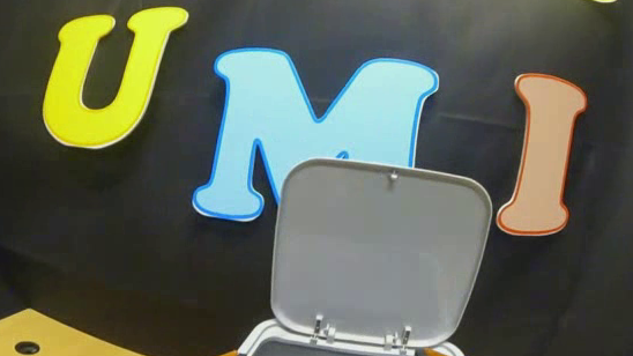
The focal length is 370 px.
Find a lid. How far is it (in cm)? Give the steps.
Location: (380, 224)
Endpoints: (275, 241), (478, 266)
Size in the image = sqrt((478 - 275)^2 + (266 - 241)^2) = 205 px
Physical size: about 18.3 cm
Depth = focal length * physical size / size in the image = 370 * 18.3 / 205 = 33.0 cm
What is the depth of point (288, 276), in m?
0.327
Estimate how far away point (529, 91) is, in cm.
50.1
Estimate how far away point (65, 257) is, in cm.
58.2
